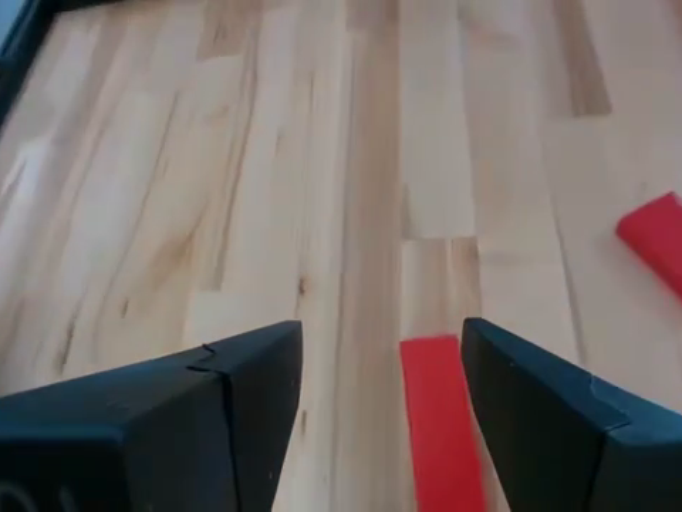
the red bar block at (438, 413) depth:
8.5 inches
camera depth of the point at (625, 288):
9.3 inches
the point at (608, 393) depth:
2.7 inches
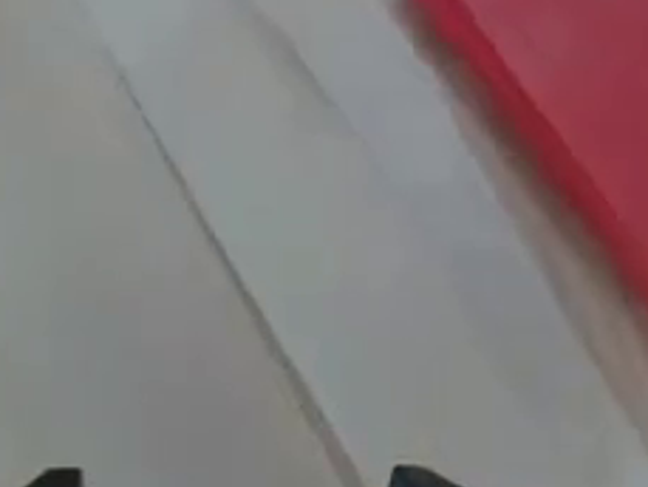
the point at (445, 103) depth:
6.5 inches
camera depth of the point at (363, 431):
6.4 inches
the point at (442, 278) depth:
6.4 inches
